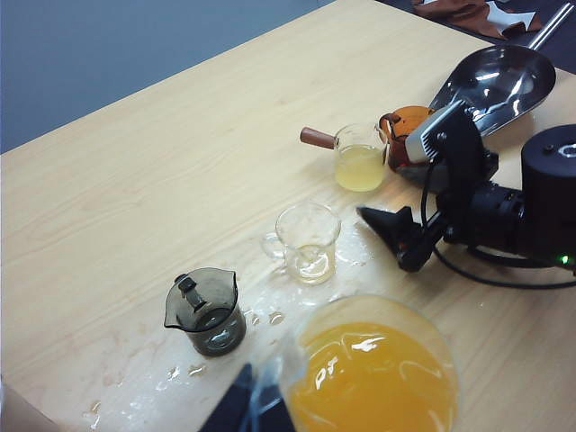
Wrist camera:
Query: which way to nudge the arm for the measuring cup at (360, 157), left or right
Result: right
Query: How far should the end effector advance along its axis to be level with the measuring cup at (360, 157)? [centimetres]
Result: 37.0
